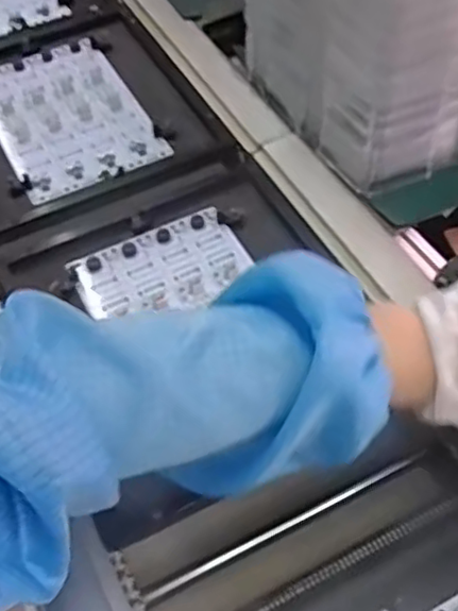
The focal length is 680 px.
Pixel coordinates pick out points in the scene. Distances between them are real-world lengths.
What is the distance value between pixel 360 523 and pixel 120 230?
0.305m

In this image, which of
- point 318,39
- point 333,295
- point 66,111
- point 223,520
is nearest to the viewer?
point 333,295

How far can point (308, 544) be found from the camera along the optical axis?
20.15 inches

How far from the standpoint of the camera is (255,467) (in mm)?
337

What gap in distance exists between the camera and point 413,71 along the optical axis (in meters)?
0.507

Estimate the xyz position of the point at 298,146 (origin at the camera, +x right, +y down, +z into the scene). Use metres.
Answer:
(0.061, -0.138, 0.622)

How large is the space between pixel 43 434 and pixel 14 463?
0.016 m

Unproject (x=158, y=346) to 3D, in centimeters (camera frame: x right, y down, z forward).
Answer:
(-3.1, 1.9, 30.8)

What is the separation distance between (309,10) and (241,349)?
353mm

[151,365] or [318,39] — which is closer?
[151,365]

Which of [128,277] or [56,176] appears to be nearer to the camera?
[128,277]

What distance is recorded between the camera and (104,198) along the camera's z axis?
0.606m

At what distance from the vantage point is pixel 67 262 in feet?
1.831

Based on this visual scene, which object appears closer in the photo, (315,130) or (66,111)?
(315,130)

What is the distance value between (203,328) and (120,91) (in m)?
0.459

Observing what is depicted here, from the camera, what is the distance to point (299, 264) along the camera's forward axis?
0.319 m

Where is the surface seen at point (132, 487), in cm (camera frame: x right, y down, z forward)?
(-6.0, 11.2, 41.5)

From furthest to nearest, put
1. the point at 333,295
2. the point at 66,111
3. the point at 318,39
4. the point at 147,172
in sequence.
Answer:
the point at 66,111
the point at 147,172
the point at 318,39
the point at 333,295

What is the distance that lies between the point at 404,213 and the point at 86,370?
0.393 metres

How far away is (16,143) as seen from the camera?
67.3 cm

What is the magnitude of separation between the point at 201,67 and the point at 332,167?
196mm

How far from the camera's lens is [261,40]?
0.653 m

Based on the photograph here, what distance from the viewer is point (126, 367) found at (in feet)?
0.985
